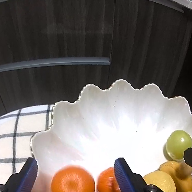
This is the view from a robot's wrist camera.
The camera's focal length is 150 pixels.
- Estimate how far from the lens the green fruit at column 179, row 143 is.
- Approx. 7.3 inches.
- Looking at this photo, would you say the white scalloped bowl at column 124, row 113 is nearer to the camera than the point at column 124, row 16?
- Yes.
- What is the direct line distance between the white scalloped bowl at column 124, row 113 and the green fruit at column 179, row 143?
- Approx. 4.3 inches.
